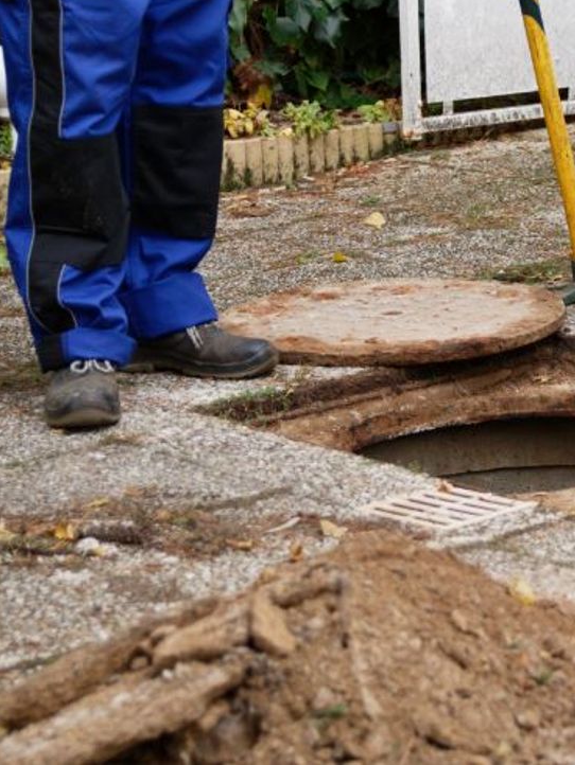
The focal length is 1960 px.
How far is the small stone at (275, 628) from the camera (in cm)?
225.8
